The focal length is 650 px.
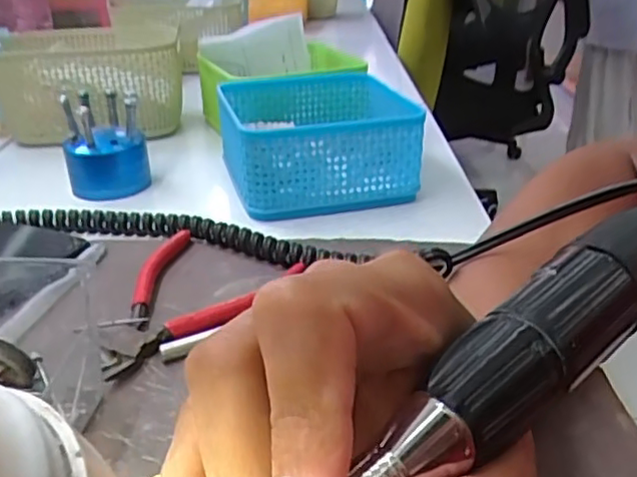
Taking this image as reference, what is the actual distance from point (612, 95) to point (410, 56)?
4.656ft

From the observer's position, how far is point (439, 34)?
3.322 feet

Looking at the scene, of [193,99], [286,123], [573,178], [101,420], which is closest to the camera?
[101,420]

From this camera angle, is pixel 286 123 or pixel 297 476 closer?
pixel 297 476

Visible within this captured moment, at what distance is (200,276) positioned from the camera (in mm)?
370

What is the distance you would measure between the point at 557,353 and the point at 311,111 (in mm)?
419

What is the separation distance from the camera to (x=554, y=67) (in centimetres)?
180.2

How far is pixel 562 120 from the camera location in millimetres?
2550

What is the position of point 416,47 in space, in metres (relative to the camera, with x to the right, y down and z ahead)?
(0.147, -0.287, 0.975)

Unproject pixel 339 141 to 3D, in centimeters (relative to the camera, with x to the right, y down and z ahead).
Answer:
(1.4, -6.4, 42.9)

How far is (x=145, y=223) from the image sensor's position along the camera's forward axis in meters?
0.421

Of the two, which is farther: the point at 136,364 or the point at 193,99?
the point at 193,99

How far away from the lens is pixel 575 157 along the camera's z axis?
36.5cm

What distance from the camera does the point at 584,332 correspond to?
159 millimetres

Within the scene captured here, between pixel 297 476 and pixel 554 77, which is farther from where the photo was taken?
pixel 554 77

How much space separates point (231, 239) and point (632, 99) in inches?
82.11

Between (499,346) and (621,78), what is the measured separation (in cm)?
222.9

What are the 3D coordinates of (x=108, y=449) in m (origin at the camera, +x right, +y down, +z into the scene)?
(-0.081, 0.082, 0.251)

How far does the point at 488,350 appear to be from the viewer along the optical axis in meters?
0.152

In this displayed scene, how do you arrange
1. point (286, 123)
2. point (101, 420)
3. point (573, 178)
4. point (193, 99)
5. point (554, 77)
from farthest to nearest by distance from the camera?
1. point (554, 77)
2. point (193, 99)
3. point (286, 123)
4. point (573, 178)
5. point (101, 420)

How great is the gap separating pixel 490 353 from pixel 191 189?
0.401 m

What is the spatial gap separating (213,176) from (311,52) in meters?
0.215

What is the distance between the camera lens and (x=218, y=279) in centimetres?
36.7
